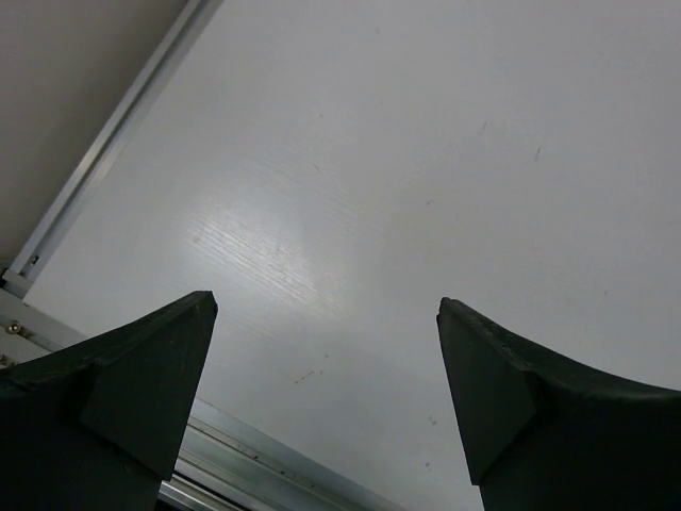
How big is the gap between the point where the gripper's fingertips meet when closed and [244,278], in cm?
26.0

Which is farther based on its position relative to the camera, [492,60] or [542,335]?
[492,60]

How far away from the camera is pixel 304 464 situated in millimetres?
385

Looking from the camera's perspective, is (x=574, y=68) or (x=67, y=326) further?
(x=574, y=68)

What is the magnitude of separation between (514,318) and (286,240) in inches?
9.35

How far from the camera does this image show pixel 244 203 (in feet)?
1.326

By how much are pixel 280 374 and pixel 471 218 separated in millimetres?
242

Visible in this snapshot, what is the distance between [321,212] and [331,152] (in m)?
0.062

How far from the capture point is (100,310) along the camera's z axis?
1.246ft

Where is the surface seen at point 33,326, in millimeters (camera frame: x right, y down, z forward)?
(-282, 61, 379)

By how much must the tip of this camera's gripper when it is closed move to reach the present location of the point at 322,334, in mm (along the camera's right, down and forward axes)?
(-10, 54, 246)

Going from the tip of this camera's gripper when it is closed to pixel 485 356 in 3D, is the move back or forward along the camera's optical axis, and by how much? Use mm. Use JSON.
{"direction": "back", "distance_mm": 45}

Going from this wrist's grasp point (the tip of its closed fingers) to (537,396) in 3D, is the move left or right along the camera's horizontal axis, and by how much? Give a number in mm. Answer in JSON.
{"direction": "right", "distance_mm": 43}

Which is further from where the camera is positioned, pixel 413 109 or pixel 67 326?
pixel 413 109

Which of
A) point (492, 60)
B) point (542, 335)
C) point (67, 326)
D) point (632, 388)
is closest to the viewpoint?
point (632, 388)

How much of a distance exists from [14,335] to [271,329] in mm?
236

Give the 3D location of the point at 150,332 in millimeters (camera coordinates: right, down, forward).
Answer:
(-46, 18, 102)

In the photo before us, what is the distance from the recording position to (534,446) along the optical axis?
0.079m

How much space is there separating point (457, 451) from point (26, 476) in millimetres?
393

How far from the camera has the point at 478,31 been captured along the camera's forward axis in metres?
0.453

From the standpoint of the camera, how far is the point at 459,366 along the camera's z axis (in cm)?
12.6

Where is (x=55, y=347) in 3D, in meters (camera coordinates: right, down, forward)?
(-0.260, 0.080, 0.378)

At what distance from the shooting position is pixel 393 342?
0.400 m

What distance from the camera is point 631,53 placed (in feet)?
1.532

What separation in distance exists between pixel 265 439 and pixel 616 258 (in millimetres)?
397

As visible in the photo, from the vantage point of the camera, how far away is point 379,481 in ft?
1.254

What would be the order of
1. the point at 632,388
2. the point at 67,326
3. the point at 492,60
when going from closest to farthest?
1. the point at 632,388
2. the point at 67,326
3. the point at 492,60
